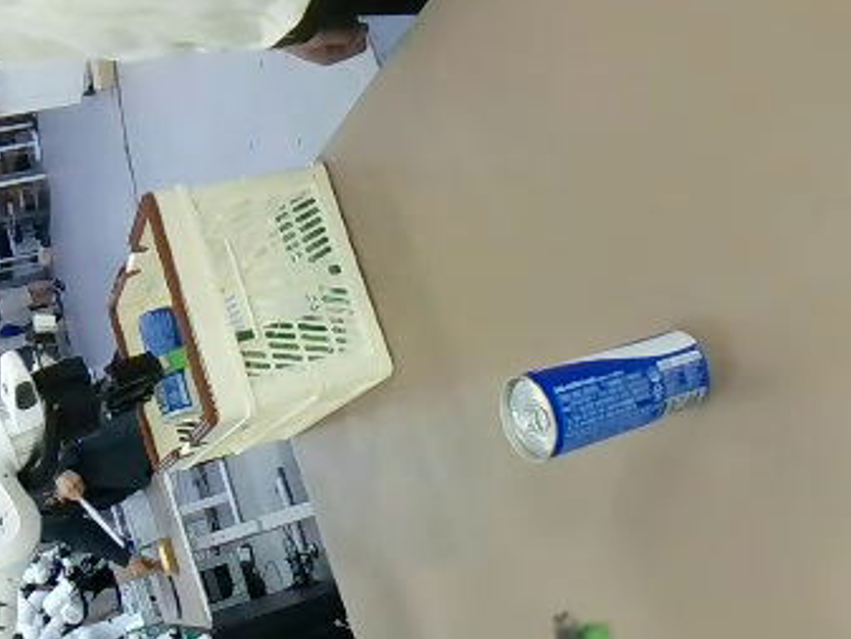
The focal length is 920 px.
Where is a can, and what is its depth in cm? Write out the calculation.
Position in the image: (564, 407)
Edge pixels: (595, 358), (616, 433)
Apparent size = sqrt((616 - 595)^2 + (433 - 358)^2) = 78 px
Actual size ≈ 4.8 cm
Depth = focal length * actual size / apparent size = 920 * 4.8 / 78 = 56.6 cm
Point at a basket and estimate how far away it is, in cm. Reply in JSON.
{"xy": [251, 258], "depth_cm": 92.9}
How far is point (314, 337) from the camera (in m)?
0.939
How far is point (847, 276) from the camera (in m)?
0.438
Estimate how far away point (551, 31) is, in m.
0.598
